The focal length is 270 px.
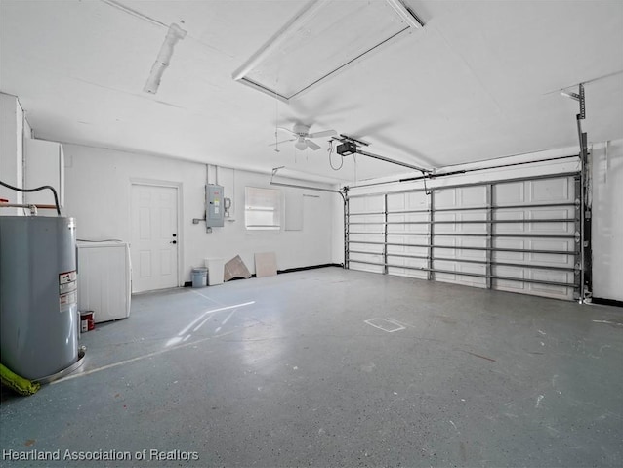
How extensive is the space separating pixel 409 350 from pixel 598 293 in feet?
13.9

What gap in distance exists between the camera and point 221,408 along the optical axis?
1.91 meters

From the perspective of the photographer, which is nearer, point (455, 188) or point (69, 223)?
point (69, 223)

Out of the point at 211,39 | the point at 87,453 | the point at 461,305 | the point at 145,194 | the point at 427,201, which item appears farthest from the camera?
the point at 427,201

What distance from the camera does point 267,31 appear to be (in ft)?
6.62

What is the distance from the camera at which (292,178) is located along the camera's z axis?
7976 mm

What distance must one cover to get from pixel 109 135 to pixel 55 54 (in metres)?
2.21

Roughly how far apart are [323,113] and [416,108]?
3.78 feet

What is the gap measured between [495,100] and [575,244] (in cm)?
353

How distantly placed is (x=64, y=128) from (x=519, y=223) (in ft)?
26.2

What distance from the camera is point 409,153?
17.8ft

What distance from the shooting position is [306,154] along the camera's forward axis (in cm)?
540

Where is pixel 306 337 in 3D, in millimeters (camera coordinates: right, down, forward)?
(-63, 1196, 3153)

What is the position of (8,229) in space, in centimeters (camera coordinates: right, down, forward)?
(-233, -4, 209)

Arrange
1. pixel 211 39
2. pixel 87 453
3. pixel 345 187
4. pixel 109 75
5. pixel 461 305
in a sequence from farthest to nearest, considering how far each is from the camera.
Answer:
pixel 345 187 → pixel 461 305 → pixel 109 75 → pixel 211 39 → pixel 87 453

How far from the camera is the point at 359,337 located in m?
3.15

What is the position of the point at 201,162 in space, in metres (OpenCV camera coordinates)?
(-2.46, -1.60, 6.08)

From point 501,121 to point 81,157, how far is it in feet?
22.0

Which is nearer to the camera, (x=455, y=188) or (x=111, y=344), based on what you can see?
(x=111, y=344)

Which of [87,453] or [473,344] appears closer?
[87,453]

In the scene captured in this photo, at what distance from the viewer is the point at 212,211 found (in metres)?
6.16

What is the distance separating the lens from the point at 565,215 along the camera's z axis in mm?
4938

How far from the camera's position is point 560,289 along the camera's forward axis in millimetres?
4992
